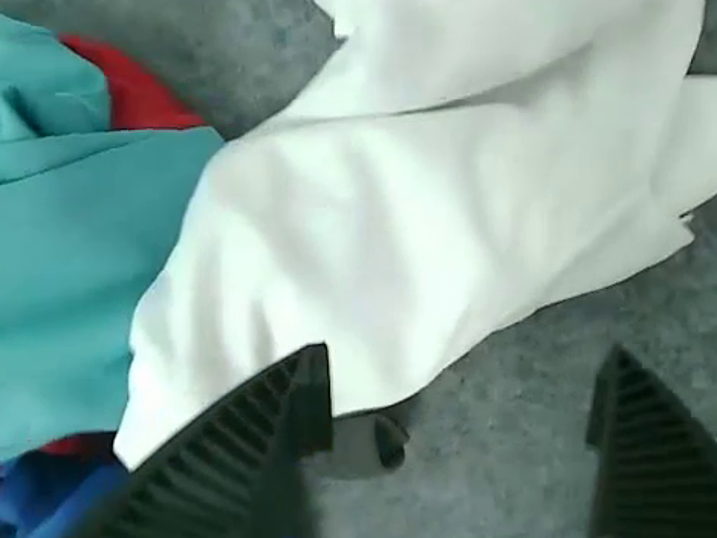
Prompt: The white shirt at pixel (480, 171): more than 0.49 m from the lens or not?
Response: nope

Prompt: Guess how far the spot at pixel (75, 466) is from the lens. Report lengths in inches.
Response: 9.3 in

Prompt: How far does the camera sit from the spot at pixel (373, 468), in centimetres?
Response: 23.2 cm

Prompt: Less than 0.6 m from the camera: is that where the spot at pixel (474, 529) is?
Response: yep

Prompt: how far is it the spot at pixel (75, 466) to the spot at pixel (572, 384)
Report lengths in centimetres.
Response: 17.9 cm

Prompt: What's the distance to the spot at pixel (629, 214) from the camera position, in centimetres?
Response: 23.0 cm

